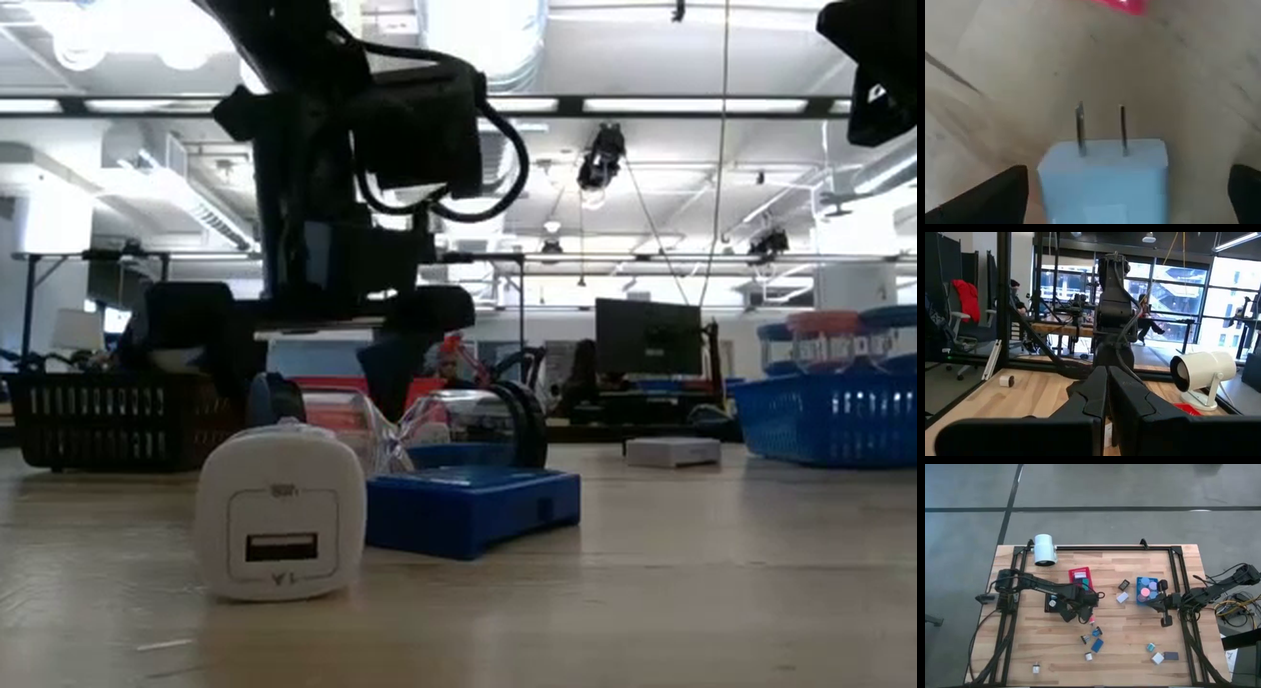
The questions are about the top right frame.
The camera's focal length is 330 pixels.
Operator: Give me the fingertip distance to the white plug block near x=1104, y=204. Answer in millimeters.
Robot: 27 millimeters
